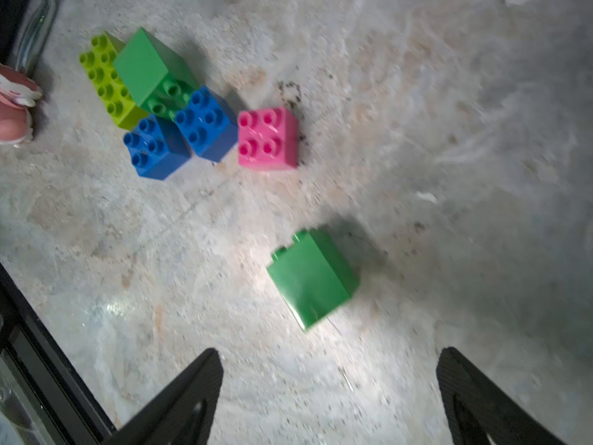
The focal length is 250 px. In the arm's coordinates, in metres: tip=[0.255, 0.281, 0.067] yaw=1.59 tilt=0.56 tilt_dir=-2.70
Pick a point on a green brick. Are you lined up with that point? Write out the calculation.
Green brick: at (315, 280)
Going straight down, the gripper lands at: (351, 311)
Gap right in the picture ≈ -0.014 m
Gap up in the picture ≈ 0.023 m
Picture right, in the arm's axes = (cos(yaw), sin(yaw)) = (cos(1.59), sin(1.59)) = (-0.019, 1.000)
Picture up, in the arm's axes = (-sin(yaw), cos(yaw)) = (-1.000, -0.019)
Move = gap right × picture right + gap up × picture up = -0.014 × (-0.019, 1.000) + 0.023 × (-1.000, -0.019) = (-0.023, -0.014) m
Target = tip + move = (0.255, 0.281) + (-0.023, -0.014) = (0.232, 0.267) m
Length of the move = √((-0.023)² + (-0.014)²) = 0.027 m
Lined up (within 0.02 m)? 0.027 ≥ 0.02, so no
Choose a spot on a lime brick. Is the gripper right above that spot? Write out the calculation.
Lime brick: at (125, 113)
Going straight down, the gripper lands at: (351, 311)
Gap right in the picture ≈ -0.162 m
Gap up in the picture ≈ 0.126 m
Picture right, in the arm's axes = (cos(yaw), sin(yaw)) = (cos(1.59), sin(1.59)) = (-0.019, 1.000)
Picture up, in the arm's axes = (-sin(yaw), cos(yaw)) = (-1.000, -0.019)
Move = gap right × picture right + gap up × picture up = -0.162 × (-0.019, 1.000) + 0.126 × (-1.000, -0.019) = (-0.123, -0.164) m
Target = tip + move = (0.255, 0.281) + (-0.123, -0.164) = (0.132, 0.117) m
Length of the move = √((-0.123)² + (-0.164)²) = 0.205 m
Lined up (within 0.02 m)? 0.205 ≥ 0.02, so no
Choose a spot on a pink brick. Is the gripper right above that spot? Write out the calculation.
Pink brick: at (266, 127)
Going straight down, the gripper lands at: (351, 311)
Gap right in the picture ≈ -0.048 m
Gap up in the picture ≈ 0.106 m
Picture right, in the arm's axes = (cos(yaw), sin(yaw)) = (cos(1.59), sin(1.59)) = (-0.019, 1.000)
Picture up, in the arm's axes = (-sin(yaw), cos(yaw)) = (-1.000, -0.019)
Move = gap right × picture right + gap up × picture up = -0.048 × (-0.019, 1.000) + 0.106 × (-1.000, -0.019) = (-0.105, -0.050) m
Target = tip + move = (0.255, 0.281) + (-0.105, -0.050) = (0.150, 0.231) m
Length of the move = √((-0.105)² + (-0.050)²) = 0.116 m
Lined up (within 0.02 m)? 0.116 ≥ 0.02, so no
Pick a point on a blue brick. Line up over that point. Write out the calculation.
Blue brick: at (155, 142)
Going straight down, the gripper lands at: (351, 311)
Gap right in the picture ≈ -0.131 m
Gap up in the picture ≈ 0.103 m
Picture right, in the arm's axes = (cos(yaw), sin(yaw)) = (cos(1.59), sin(1.59)) = (-0.019, 1.000)
Picture up, in the arm's axes = (-sin(yaw), cos(yaw)) = (-1.000, -0.019)
Move = gap right × picture right + gap up × picture up = -0.131 × (-0.019, 1.000) + 0.103 × (-1.000, -0.019) = (-0.101, -0.133) m
Target = tip + move = (0.255, 0.281) + (-0.101, -0.133) = (0.154, 0.148) m
Length of the move = √((-0.101)² + (-0.133)²) = 0.167 m
Lined up before the move (within 0.02 m)? 0.167 ≥ 0.02, so no
